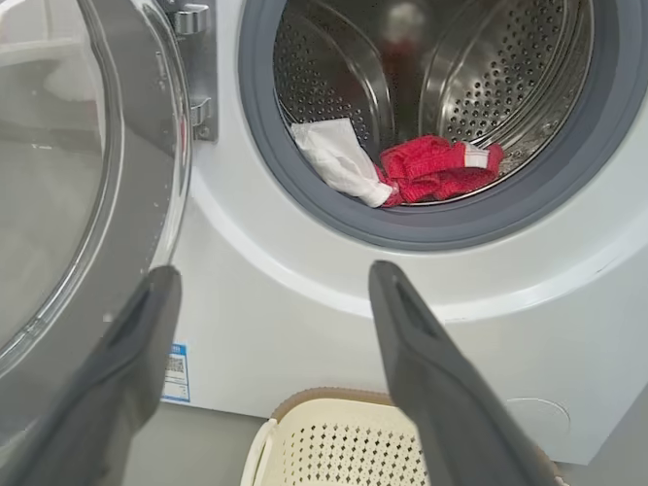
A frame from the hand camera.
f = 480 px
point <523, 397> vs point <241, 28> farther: Point <523, 397>.
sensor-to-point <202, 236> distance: 474 mm.
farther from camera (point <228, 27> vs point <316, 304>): Point <316, 304>.
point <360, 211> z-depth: 490 mm.
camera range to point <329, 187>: 507 mm.
